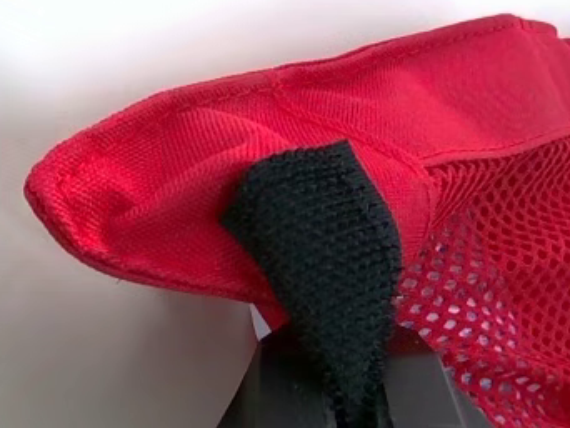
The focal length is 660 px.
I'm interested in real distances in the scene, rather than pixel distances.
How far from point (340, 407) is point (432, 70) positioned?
0.077 m

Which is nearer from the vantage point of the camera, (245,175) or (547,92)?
(245,175)

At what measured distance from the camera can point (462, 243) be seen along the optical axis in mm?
116

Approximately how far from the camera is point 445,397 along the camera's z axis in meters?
0.067

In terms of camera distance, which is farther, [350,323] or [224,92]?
[224,92]

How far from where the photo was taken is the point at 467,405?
66 millimetres

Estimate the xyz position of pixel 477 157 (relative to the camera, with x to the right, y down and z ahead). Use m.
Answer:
(0.034, -0.010, 0.116)

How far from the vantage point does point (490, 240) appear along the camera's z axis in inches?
4.69

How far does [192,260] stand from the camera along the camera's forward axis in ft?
0.257

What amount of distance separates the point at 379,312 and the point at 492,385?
44mm

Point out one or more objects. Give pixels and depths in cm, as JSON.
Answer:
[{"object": "first-aid pouch", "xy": [519, 90], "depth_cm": 13.3}]

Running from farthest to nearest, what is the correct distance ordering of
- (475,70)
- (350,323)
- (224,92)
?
(475,70) → (224,92) → (350,323)

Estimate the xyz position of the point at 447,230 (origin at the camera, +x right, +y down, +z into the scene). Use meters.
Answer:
(0.029, 0.003, 0.115)

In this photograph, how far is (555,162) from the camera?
13.3 centimetres

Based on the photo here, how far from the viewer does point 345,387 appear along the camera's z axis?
0.068 m

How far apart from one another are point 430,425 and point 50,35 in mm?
83

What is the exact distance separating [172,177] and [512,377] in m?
0.066

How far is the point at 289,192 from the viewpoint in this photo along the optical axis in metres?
0.075
